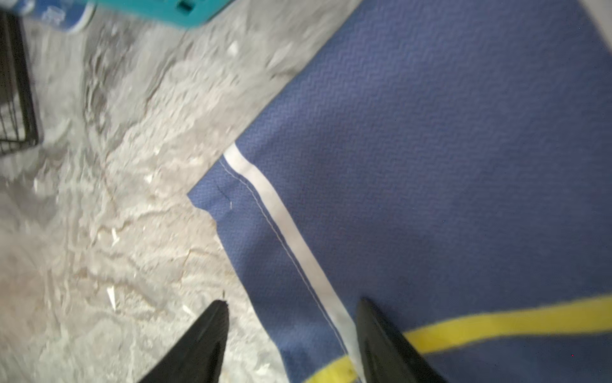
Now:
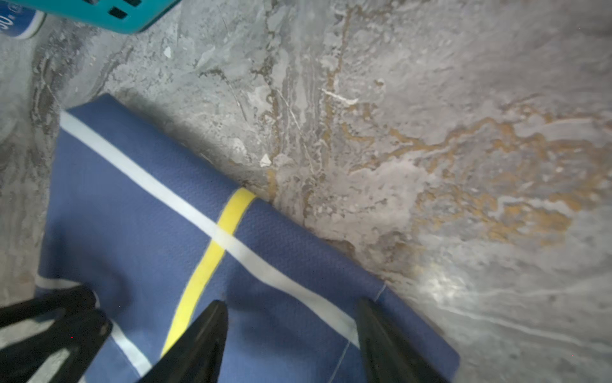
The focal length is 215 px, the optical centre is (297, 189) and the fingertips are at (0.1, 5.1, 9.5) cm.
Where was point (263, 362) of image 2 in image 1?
out of view
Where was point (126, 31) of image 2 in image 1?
[188, 25]
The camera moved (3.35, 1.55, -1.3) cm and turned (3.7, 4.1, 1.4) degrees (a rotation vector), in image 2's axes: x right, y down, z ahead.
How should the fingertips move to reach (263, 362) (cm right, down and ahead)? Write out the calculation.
Match in image 1: out of view, so can't triangulate
Depth by eye ≈ 10.8 cm
Right of the camera ≈ -1.7 cm
Down from the camera ≈ 8.1 cm
Offset = (right, down, depth) - fingertips = (-1.7, 8.1, 10.8) - (0.1, 5.1, 9.5) = (-1.8, 3.0, 1.3) cm
Between the fingers? no
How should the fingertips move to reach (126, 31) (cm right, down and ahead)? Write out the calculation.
Match in image 1: (188, 25)
Lens distortion: small
Without the rotation = (188, 25) rotated by (-3.7, -4.1, -1.4) degrees = (170, 43)
Parallax in x = 170 - 126 = 44 px
Pixels from centre = 170 - 297 = -127 px
Depth = (focal length · move right - pixels from centre · move ahead) / parallax = (215 · 3.35 - (-127) · (-1.3)) / 44 = (720.25 - 165.1) / 44 = 555.15 / 44 = 12.6 cm
Right of the camera ≈ -10.1 cm
Down from the camera ≈ -8.7 cm
Offset = (right, down, depth) - fingertips = (-10.1, -8.7, 12.6) - (0.1, 5.1, 9.5) = (-10.2, -13.8, 3.1) cm
Between the fingers? no
